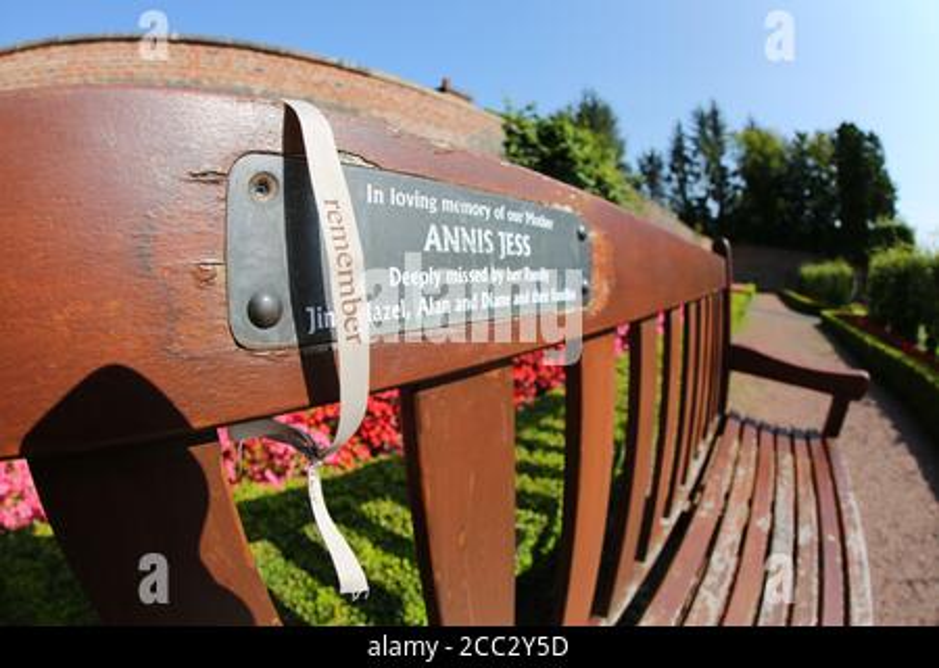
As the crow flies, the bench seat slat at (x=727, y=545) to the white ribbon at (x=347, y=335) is 79.1 cm.
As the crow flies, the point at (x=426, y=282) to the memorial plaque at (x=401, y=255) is 1.8 cm.
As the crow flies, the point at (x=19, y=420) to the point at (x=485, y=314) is 19.9 cm.
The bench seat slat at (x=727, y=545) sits 90.1 cm from the camera.
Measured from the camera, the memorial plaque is 29.7 cm away.
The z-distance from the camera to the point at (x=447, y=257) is 31.7 cm.
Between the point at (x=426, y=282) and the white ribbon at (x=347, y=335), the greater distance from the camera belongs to the point at (x=426, y=282).
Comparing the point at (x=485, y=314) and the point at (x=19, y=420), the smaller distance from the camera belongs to the point at (x=19, y=420).
